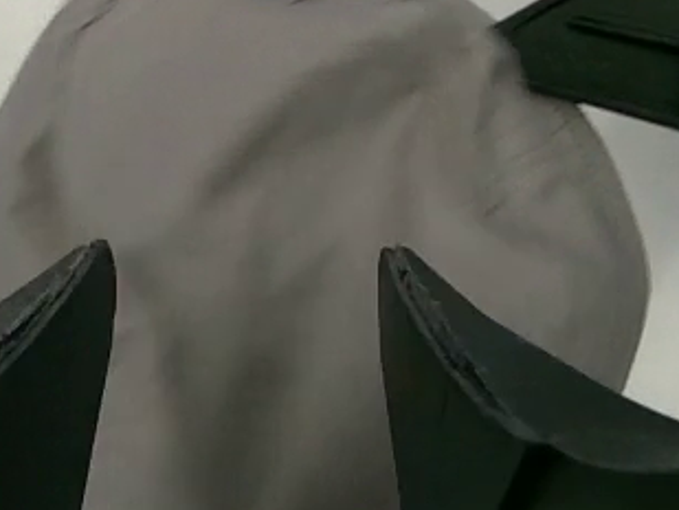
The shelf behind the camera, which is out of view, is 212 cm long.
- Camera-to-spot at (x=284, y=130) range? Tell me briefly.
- I'd estimate 193 mm.
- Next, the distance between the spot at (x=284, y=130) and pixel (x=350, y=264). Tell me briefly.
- Just about 33 mm.
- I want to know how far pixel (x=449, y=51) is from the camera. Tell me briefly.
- I'd estimate 213 mm.
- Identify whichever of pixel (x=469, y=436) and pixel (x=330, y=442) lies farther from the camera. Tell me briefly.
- Pixel (x=330, y=442) is more distant.
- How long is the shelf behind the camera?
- The shelf is 212 cm long.
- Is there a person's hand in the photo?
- No, there is no hand in the photo.
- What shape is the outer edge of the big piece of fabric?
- Its outer edge is rounded.
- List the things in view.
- Wrinkled grey fabric, dark gripper jaws, a dark angular piece, a pale surface
